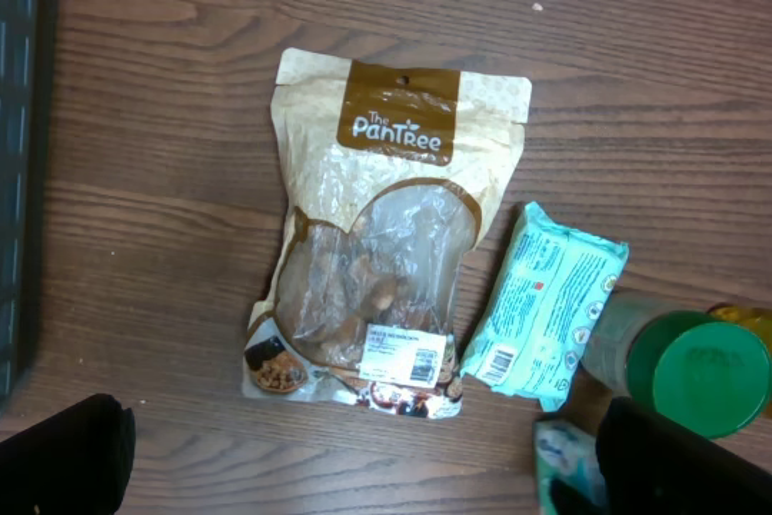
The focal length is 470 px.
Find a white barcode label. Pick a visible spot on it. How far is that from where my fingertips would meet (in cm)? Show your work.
Where the fingertips would meet: at (345, 423), depth ~ 9.5 cm
White barcode label: at (403, 352), depth ~ 28.5 cm
Ahead = object depth - fingertip depth = 28.5 - 9.5 = 19.0 cm
Right of the fingertips ~ 3.4 cm
Down from the fingertips ~ 2.4 cm
Straight-line distance = sqrt(ahead**2 + right**2 + down**2) = sqrt(19.0**2 + 3.4**2 + 2.4**2) = 19.5 cm
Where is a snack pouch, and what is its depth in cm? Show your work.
Pixel: (401, 138)
Edges: (362, 404), (404, 69)
Size in pixels = sqrt((404 - 362)**2 + (404 - 69)**2) = 338 px
Actual size ~ 21.4 cm
Depth = focal length * actual size / size in pixels = 470 * 21.4 / 338 = 29.8 cm
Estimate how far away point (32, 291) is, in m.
0.30
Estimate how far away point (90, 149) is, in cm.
29.8
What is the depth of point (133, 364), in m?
0.32
